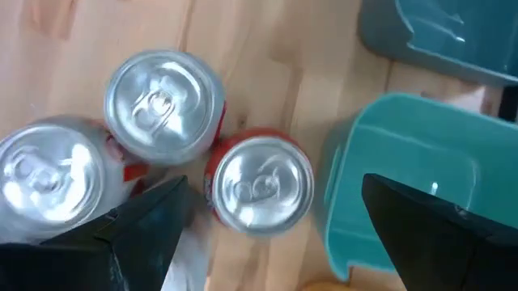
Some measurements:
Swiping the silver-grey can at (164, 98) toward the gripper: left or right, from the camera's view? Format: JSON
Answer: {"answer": "right"}
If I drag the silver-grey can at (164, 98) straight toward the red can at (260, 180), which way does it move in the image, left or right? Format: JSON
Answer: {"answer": "right"}
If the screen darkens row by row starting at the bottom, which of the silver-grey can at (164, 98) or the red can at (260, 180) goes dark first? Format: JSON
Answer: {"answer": "the red can"}
